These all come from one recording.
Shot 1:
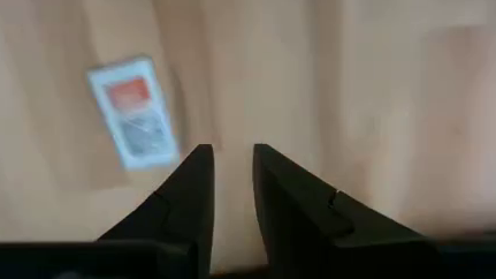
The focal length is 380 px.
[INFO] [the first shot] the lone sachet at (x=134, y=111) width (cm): 3
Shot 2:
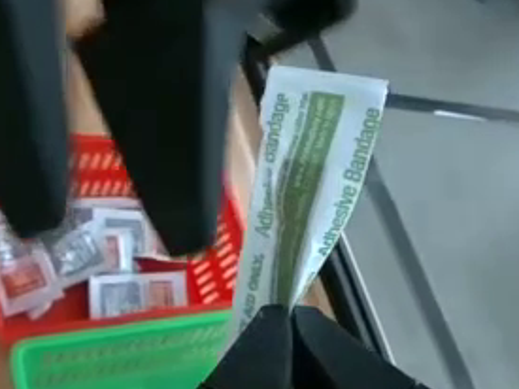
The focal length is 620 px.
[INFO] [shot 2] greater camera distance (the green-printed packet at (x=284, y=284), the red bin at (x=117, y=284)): red bin
